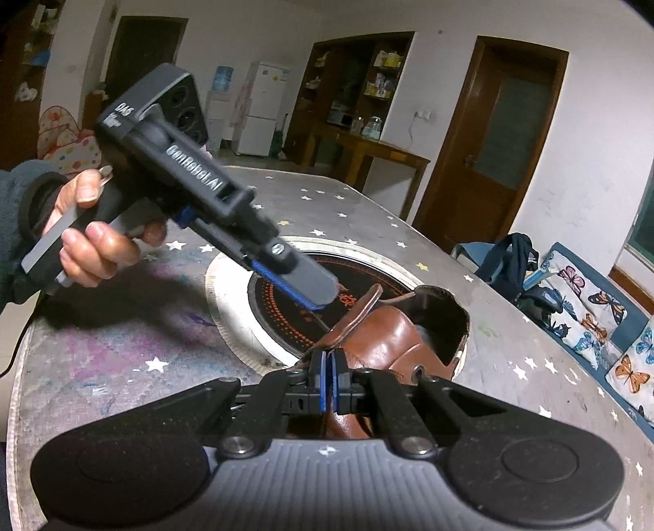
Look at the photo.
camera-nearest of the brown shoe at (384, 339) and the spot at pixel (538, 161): the brown shoe at (384, 339)
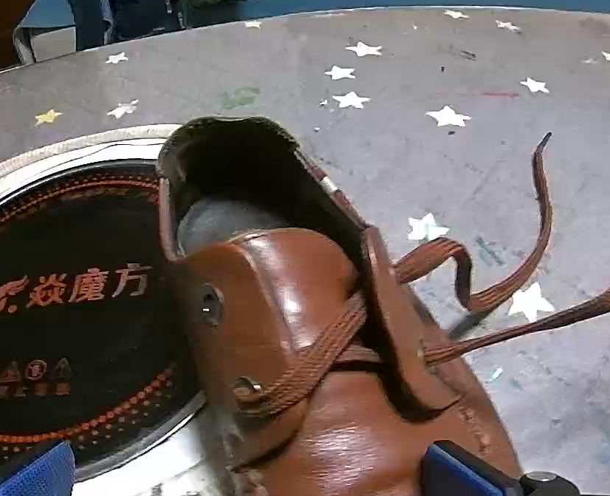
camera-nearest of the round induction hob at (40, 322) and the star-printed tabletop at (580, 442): the star-printed tabletop
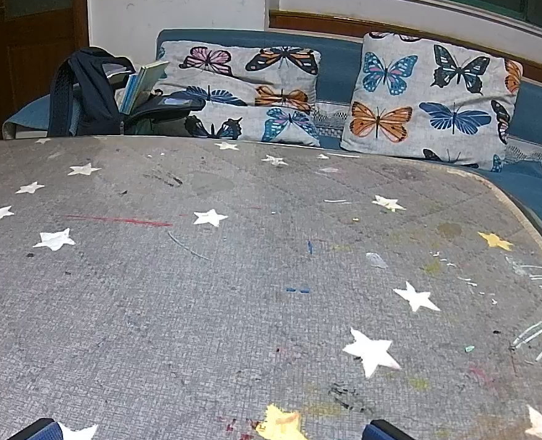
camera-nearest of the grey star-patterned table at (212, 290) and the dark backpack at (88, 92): the grey star-patterned table
